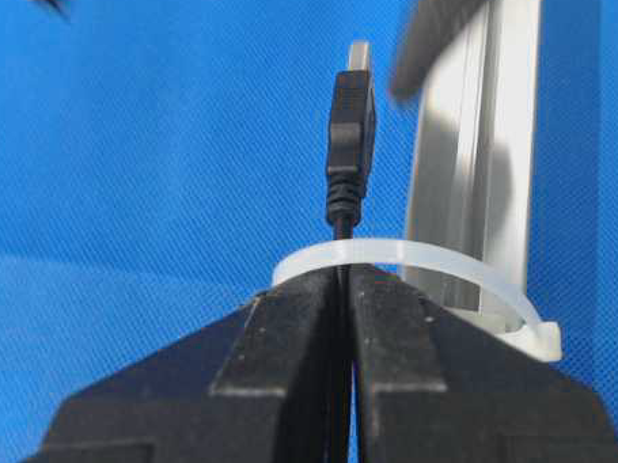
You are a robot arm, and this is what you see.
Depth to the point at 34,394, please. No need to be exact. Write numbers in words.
Twenty-three centimetres.
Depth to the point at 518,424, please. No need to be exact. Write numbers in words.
Eight centimetres.
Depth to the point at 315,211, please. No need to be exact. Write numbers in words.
Twenty-five centimetres.
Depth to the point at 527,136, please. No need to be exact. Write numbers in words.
Twenty-two centimetres.
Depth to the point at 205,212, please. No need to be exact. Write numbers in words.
Twenty-five centimetres.
